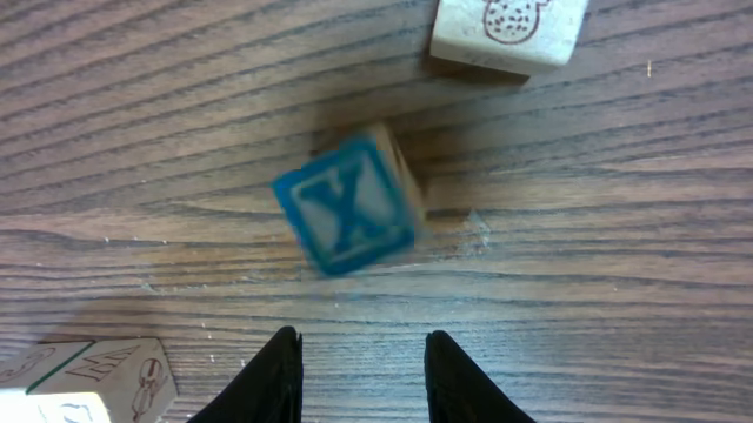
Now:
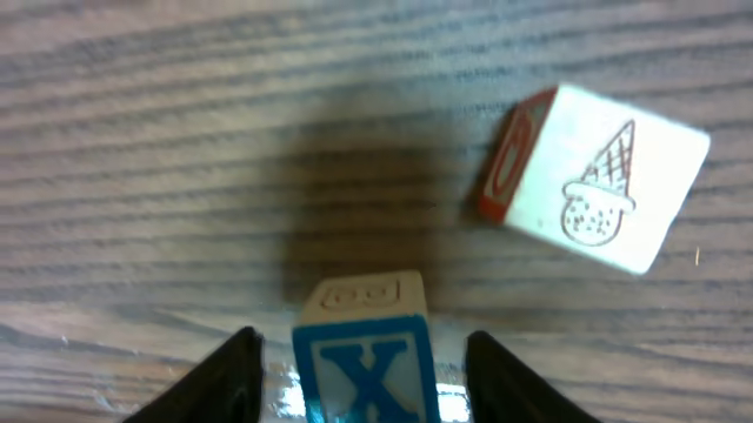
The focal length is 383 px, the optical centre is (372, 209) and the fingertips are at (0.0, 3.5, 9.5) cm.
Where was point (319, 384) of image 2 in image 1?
[309, 224]
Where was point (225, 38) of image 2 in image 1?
out of view
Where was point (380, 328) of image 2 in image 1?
[340, 157]
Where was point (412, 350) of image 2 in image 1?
[374, 170]
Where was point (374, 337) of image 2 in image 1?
[337, 167]
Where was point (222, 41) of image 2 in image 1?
out of view
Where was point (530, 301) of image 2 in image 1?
[495, 140]
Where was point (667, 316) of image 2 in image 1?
[626, 133]
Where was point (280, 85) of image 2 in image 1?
out of view
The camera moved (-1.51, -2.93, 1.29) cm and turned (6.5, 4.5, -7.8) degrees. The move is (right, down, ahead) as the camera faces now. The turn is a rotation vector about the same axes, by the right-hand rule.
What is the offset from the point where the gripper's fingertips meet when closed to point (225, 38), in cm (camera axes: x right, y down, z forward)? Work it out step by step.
Match in image 1: out of view, so can't triangulate
Depth ≈ 10.4 cm
Right of the camera = (x − centre x) × depth ÷ focal length = (225 − 372) × 10.4 ÷ 383 = -4.0 cm
Down from the camera = (y − centre y) × depth ÷ focal length = (38 − 209) × 10.4 ÷ 383 = -4.6 cm
Offset = (right, down, depth) − fingertips = (-4.0, -4.6, 10.4) − (0.0, 3.5, 9.5) = (-4.0, -8.1, 0.9) cm
Between the fingers? no
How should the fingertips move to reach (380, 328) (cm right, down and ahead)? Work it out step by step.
Match in image 1: (340, 157)
Lens distortion: small
With the camera's turn undone = (340, 157) rotated by (-6.5, -4.5, 7.8) degrees = (314, 194)
Disparity in y = 194 − 328 = -134 px
Pixels from centre = 194 − 209 = -15 px
Depth = (focal length × move down − pixels from centre × move ahead) ÷ disparity = (383 × (-2.93) − (-15) × 1.29) ÷ (-134) = (-1122.19 − (-19.35)) ÷ (-134) = -1102.84 ÷ (-134) = 8.2 cm
Right of the camera = (x − centre x) × depth ÷ focal length = (380 − 372) × 8.2 ÷ 383 = 0.2 cm
Down from the camera = (y − centre y) × depth ÷ focal length = (328 − 209) × 8.2 ÷ 383 = 2.5 cm
Offset = (right, down, depth) − fingertips = (0.2, 2.5, 8.2) − (0.0, 3.5, 9.5) = (0.2, -1.0, -1.3) cm
Between the fingers? maybe
